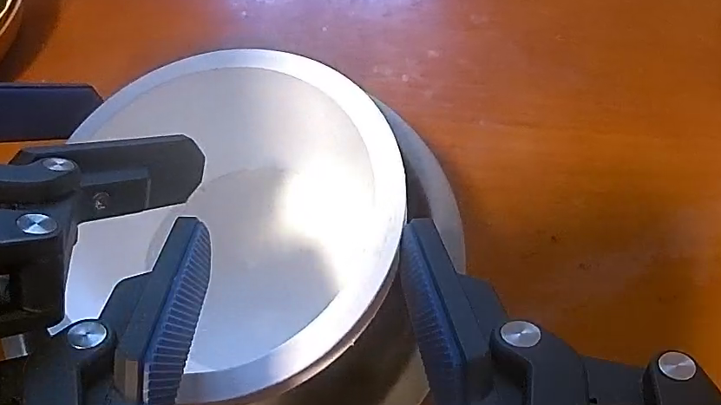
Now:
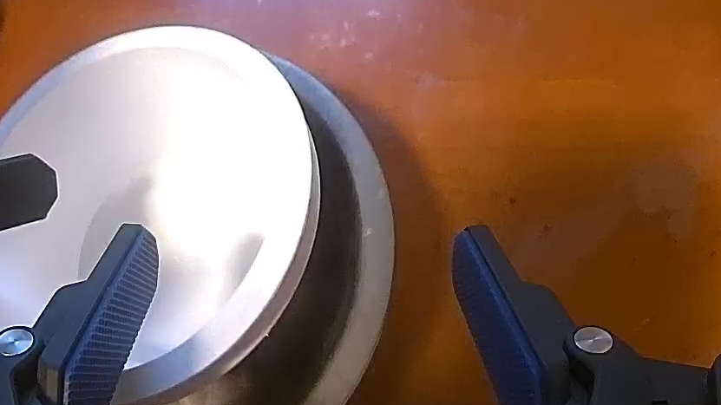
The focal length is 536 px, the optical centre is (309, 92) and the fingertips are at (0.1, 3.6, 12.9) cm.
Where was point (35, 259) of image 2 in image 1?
[111, 250]
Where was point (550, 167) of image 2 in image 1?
[591, 211]
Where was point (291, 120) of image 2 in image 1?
[385, 149]
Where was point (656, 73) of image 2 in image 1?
[690, 131]
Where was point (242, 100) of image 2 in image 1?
[334, 126]
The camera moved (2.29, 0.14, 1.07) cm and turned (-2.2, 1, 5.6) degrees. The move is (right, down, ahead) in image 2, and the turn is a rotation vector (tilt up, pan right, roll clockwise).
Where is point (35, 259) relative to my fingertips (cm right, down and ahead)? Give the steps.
Match in image 1: (111, 250)
Lens distortion: too large to triangulate
Depth ≈ 13.5 cm
Right of the camera ≈ -7.9 cm
Down from the camera ≈ 4.8 cm
Offset = (right, down, depth) - fingertips = (-7.9, 4.8, 13.5) - (0.1, 3.6, 12.9) = (-8.0, 1.2, 0.6) cm
Is that point where the fingertips would close? no
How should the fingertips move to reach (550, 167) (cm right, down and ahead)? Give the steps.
Match in image 1: (591, 211)
Lens distortion: too large to triangulate
Depth ≈ 16.9 cm
Right of the camera ≈ 8.2 cm
Down from the camera ≈ 2.6 cm
Offset = (right, down, depth) - fingertips = (8.2, 2.6, 16.9) - (0.1, 3.6, 12.9) = (8.1, -1.0, 4.0) cm
Is that point where the fingertips would close? no
